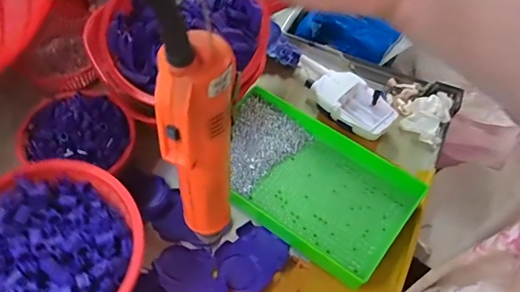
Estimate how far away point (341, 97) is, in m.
0.535
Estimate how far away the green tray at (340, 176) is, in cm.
49.2
